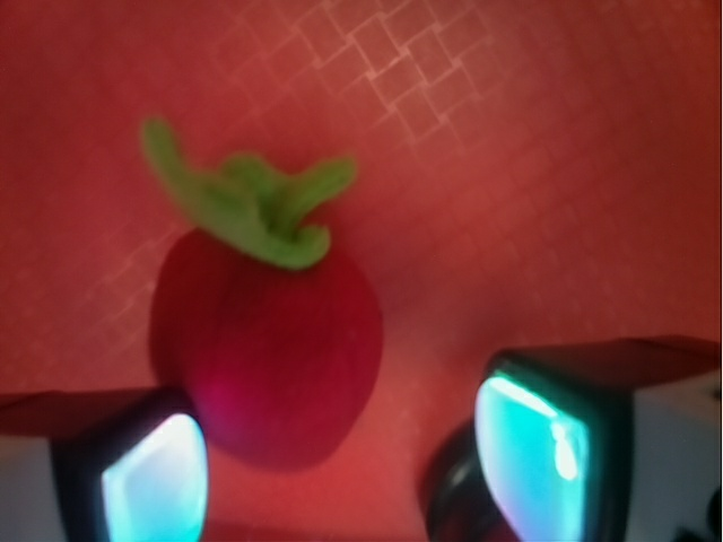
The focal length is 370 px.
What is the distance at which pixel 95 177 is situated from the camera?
0.295 ft

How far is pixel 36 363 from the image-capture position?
106 millimetres

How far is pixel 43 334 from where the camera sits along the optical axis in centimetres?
10.3

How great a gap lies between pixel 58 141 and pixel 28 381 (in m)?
0.075

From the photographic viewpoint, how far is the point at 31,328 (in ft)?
0.337

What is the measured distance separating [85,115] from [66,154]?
0.036ft

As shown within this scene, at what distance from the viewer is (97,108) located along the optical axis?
0.278 ft

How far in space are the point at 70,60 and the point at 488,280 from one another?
0.117 meters

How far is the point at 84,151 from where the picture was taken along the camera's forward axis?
8.8cm

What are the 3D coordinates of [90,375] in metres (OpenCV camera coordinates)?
(-0.076, 0.030, 0.107)

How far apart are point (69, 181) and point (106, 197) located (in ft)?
0.035

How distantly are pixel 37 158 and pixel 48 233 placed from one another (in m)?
0.019

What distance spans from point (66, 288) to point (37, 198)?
0.99 inches

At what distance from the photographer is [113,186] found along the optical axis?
0.297ft

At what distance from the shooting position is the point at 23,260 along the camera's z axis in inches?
3.79

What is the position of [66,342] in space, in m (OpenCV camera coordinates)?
(-0.081, 0.019, 0.104)

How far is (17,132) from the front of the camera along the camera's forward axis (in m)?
0.086

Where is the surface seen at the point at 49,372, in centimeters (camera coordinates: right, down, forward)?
(-9.0, 2.9, 10.7)
